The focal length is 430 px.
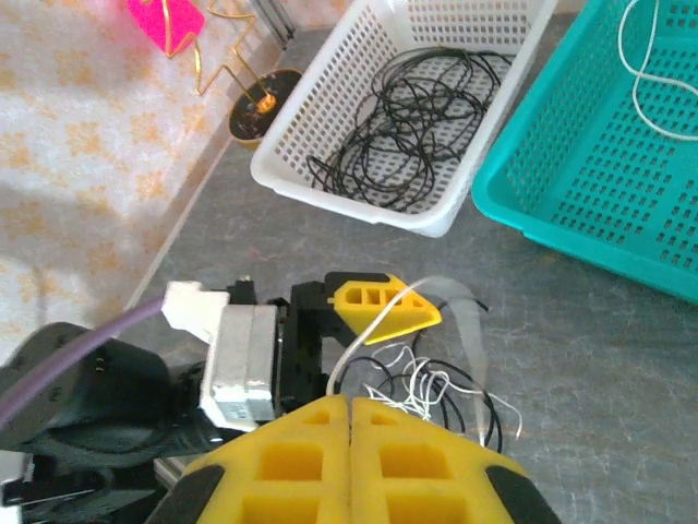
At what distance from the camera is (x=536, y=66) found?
533 millimetres

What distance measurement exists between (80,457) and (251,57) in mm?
764

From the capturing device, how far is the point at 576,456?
1.132ft

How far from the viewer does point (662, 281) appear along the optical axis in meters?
0.280

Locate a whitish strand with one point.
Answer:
[346,354]

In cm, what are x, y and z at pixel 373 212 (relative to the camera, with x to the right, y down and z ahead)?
(1.9, -4.3, 40.1)

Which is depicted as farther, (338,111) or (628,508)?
(338,111)

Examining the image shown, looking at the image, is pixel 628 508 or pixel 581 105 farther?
pixel 581 105

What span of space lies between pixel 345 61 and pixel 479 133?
0.856ft

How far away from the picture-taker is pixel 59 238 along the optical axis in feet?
2.055

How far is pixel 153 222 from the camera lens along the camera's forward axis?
29.23 inches

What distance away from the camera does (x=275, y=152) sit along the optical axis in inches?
20.56

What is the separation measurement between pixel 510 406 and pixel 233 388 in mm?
293

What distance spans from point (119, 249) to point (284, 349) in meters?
0.598

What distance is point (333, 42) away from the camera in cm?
55.0

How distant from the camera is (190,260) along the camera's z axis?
0.644 metres

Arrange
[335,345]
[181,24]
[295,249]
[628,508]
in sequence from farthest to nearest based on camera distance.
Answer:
[181,24], [295,249], [335,345], [628,508]

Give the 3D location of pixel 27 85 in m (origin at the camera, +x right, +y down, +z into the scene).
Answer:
(-0.424, -0.225, 0.550)
